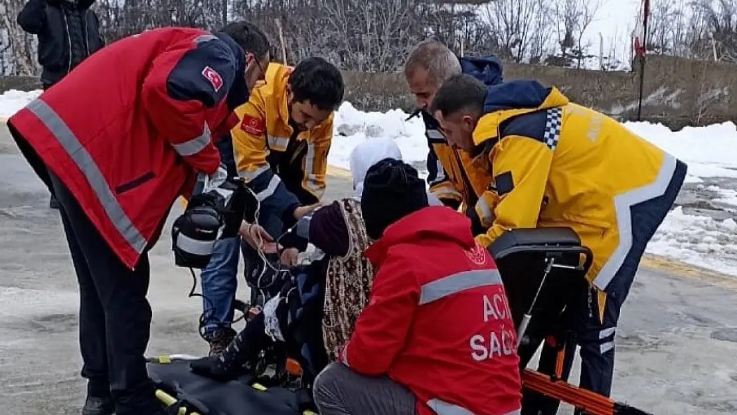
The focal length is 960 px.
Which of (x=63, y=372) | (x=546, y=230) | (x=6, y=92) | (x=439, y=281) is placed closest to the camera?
(x=439, y=281)

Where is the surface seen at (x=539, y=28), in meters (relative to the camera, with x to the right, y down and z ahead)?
(3.90, -4.09, 22.00)

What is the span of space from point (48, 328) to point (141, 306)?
1.63m

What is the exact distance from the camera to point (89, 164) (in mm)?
3111

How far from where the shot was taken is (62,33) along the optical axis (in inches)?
310

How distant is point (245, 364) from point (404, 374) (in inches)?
44.4

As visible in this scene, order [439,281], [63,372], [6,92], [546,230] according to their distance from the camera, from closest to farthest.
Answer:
[439,281] < [546,230] < [63,372] < [6,92]

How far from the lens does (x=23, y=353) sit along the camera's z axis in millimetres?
4363

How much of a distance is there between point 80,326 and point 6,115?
12.2 metres

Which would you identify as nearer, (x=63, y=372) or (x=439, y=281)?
(x=439, y=281)

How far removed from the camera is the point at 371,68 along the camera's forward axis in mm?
19328

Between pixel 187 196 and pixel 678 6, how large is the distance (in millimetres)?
22396

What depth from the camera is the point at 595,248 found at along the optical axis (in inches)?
133

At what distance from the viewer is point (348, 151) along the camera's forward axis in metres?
12.4

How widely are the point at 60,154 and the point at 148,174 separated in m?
0.29

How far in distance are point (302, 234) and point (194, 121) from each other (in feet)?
2.15

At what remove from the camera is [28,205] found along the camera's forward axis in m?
7.96

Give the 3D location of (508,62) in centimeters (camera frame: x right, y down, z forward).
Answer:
(262, -272, 1805)

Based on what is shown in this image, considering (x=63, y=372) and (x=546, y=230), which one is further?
(x=63, y=372)

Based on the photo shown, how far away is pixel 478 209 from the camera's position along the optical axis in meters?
3.60

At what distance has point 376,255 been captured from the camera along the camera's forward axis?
2820mm

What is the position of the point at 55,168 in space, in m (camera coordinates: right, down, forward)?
(-1.00, -0.12, 3.09)

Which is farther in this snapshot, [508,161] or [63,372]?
[63,372]
